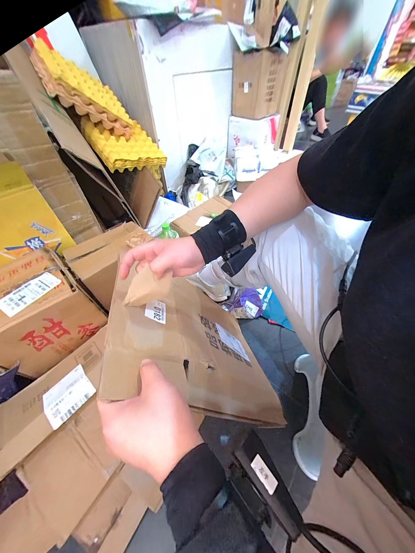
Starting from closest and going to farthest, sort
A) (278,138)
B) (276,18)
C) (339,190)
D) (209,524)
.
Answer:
1. (209,524)
2. (339,190)
3. (276,18)
4. (278,138)

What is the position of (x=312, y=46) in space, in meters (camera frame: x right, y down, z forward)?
(0.615, -1.350, 1.111)

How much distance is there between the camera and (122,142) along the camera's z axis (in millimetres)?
924

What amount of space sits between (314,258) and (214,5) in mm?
1318

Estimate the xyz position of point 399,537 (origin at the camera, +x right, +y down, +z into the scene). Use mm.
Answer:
(199, 271, 196)

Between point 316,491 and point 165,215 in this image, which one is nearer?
point 316,491

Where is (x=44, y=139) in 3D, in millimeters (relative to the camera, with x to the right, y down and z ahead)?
(-510, -429, 591)

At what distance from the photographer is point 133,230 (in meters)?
0.724

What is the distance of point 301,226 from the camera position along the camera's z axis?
37.2cm

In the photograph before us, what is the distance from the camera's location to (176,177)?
1263 mm

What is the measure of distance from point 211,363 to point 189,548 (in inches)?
8.90

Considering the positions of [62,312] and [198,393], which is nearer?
[198,393]

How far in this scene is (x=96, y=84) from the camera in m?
0.907

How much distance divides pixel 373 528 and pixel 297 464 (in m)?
0.359

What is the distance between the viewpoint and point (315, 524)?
0.741 feet

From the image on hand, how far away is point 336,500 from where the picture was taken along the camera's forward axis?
23.7 centimetres

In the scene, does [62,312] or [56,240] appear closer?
[62,312]

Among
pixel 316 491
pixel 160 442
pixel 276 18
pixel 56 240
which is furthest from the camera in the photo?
pixel 276 18

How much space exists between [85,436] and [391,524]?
55.4 centimetres

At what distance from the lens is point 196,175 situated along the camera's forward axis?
1202 mm

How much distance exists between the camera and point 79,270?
59.2 centimetres

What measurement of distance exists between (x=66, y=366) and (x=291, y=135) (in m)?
1.845

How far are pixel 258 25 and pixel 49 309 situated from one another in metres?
1.626
